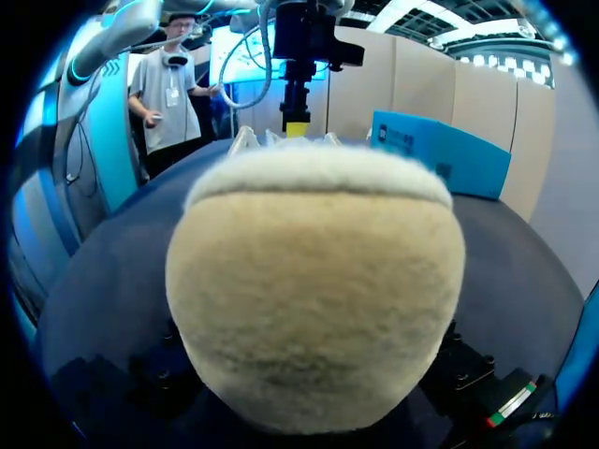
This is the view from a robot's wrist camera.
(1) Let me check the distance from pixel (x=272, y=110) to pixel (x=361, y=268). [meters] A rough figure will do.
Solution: About 2.05 meters, straight-line.
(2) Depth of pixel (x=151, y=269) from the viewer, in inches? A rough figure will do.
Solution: I'd estimate 6 inches.
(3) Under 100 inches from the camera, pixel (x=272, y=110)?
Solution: Yes.
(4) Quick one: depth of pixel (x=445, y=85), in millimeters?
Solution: Approximately 1355 millimeters.
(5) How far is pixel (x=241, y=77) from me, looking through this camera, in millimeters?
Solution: Close to 1271 millimeters.
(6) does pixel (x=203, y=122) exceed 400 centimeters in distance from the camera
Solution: No.
